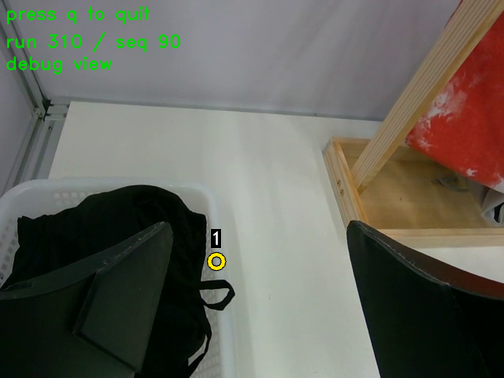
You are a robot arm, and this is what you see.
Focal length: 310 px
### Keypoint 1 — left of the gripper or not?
Yes.

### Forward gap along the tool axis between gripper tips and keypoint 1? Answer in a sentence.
Keypoint 1 is 95 millimetres ahead.

